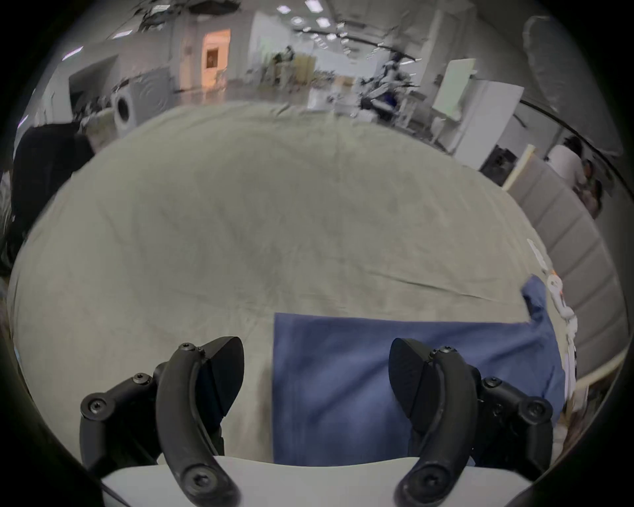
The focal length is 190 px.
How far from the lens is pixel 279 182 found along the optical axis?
24.4 centimetres

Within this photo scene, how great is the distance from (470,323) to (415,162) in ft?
1.385

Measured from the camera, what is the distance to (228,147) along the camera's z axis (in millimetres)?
288

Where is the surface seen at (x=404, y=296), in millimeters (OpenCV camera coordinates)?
(88, 42, 173)

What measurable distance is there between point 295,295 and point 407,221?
0.631 feet

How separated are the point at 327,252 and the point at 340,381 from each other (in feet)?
0.388

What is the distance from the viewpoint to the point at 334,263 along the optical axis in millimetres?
180

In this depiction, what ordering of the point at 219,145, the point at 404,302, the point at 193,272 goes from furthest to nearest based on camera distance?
1. the point at 219,145
2. the point at 404,302
3. the point at 193,272

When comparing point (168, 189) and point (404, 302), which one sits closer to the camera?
point (404, 302)

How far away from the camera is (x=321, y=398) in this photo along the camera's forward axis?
104mm

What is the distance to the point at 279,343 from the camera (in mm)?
123

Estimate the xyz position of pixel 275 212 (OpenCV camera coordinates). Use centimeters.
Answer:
(-4.7, -4.8, 20.7)

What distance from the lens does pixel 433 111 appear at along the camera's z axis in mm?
2799

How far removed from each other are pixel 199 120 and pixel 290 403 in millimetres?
652

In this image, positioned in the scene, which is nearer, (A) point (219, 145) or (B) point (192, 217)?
(B) point (192, 217)

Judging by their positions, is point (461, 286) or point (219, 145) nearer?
point (461, 286)

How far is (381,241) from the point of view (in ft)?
0.693

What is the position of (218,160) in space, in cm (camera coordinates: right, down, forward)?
(-16.1, -15.3, 25.7)

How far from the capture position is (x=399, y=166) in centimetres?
36.5

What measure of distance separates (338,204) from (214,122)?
44.9 centimetres

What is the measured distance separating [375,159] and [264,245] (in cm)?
31.5

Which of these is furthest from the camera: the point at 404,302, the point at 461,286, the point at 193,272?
the point at 461,286

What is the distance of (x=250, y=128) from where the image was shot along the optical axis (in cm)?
35.9
